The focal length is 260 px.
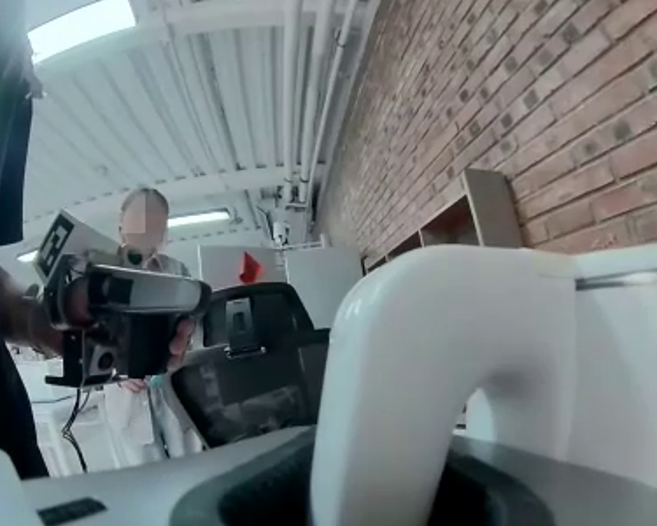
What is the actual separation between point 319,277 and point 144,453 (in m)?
1.251

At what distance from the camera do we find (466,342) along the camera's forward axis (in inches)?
2.31

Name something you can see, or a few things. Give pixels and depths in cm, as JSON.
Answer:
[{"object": "curved white handle", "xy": [398, 435], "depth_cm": 5.1}]

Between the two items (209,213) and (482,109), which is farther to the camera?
(209,213)

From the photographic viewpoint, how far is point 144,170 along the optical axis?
258.2cm

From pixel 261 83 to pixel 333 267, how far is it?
5.161 ft

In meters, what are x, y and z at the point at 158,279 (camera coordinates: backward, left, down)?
(-0.188, 0.129, 0.010)

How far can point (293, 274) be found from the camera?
163.5 centimetres

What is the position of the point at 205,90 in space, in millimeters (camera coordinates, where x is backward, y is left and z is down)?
(-1854, 966, -1345)

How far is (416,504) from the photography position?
4.9cm

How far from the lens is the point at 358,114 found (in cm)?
163.6

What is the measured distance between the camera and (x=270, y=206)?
3.609 meters

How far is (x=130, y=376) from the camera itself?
0.217 m

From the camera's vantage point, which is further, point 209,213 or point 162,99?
point 209,213

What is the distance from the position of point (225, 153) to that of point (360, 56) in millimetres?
1731

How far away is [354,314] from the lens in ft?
0.202

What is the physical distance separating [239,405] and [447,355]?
744 mm

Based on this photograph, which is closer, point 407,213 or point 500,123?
point 500,123
